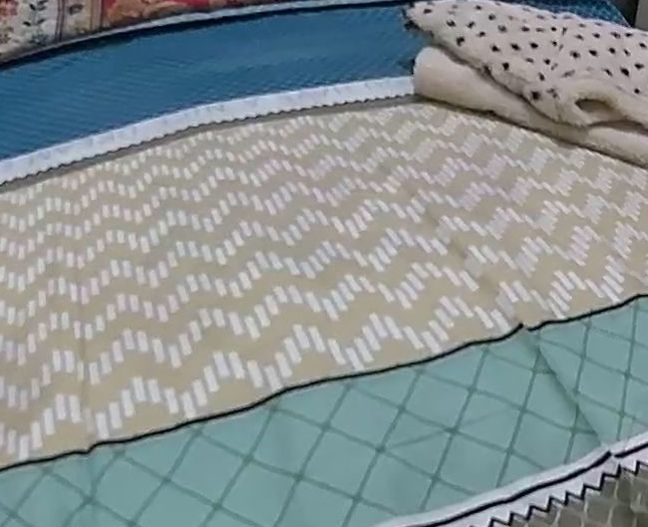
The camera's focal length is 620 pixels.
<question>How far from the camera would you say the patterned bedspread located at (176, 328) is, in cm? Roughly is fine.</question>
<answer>32 cm</answer>
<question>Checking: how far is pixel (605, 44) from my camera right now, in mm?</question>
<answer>507 mm</answer>
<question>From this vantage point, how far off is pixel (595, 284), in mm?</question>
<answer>347 mm</answer>
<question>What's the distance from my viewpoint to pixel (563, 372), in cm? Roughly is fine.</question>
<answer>29 cm</answer>
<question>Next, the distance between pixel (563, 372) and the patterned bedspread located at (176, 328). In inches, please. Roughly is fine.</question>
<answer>8 in</answer>
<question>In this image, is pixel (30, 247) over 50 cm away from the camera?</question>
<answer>no</answer>
